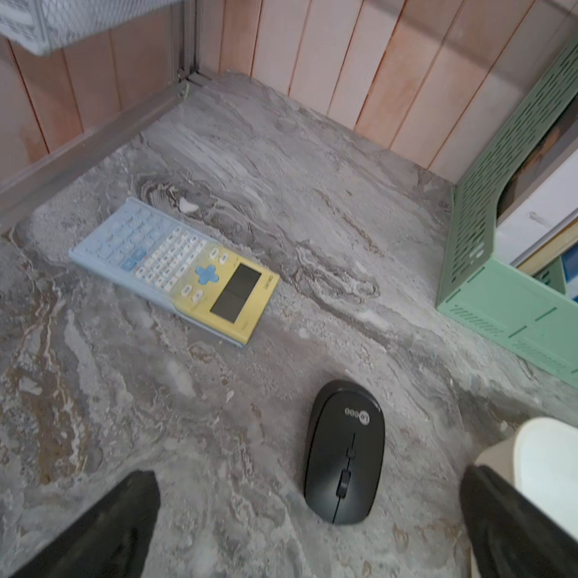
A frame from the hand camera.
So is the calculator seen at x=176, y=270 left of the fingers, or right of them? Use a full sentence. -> With the gripper as reference, the calculator seen at x=176, y=270 sits to the left.
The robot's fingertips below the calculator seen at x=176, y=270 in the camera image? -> Yes.
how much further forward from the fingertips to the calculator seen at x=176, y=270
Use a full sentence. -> To be level with the calculator seen at x=176, y=270, the gripper must still advance 0.198m.
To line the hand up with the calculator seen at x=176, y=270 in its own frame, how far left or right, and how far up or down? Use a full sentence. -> The alignment correction needed for the calculator seen at x=176, y=270 in the gripper's own frame is 0.116m to the left and 0.021m down.
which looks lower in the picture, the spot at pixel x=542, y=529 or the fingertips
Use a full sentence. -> In the picture, the spot at pixel x=542, y=529 appears lower than the fingertips.
